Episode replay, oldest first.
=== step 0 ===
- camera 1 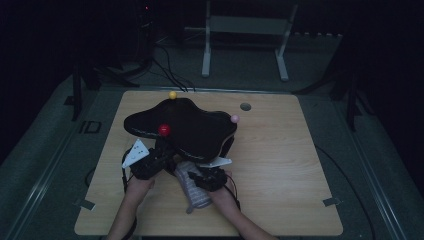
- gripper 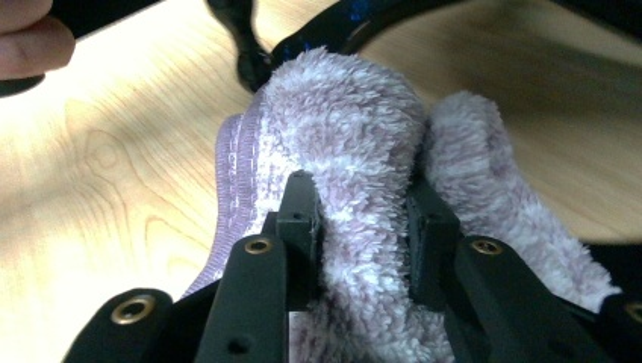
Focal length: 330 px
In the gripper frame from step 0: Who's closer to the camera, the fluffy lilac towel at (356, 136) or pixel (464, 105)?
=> The fluffy lilac towel at (356, 136).
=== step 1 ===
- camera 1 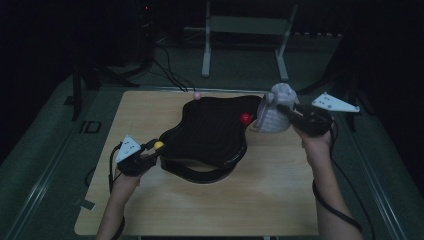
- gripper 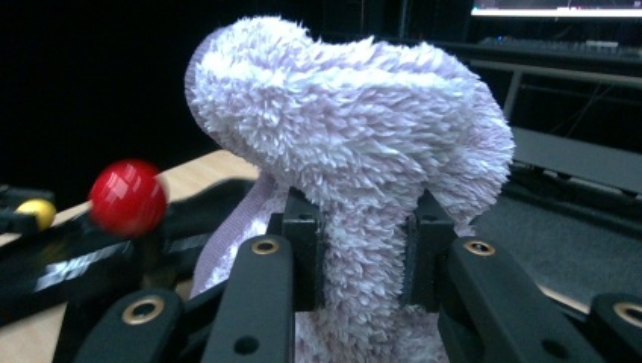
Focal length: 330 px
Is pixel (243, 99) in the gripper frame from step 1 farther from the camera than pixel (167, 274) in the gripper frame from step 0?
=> Nope.
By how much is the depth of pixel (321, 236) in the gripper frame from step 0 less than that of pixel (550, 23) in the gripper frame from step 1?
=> 109.9 cm.
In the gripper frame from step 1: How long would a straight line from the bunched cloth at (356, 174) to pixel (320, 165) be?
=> 0.9 cm.
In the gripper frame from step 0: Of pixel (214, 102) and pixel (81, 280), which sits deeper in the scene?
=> Pixel (214, 102).
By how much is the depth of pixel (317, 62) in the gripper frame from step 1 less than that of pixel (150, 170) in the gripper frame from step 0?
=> 9.7 cm.
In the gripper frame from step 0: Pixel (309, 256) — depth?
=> 7.7 cm.
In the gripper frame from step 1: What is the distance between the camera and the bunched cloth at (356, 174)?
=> 8.1 cm.
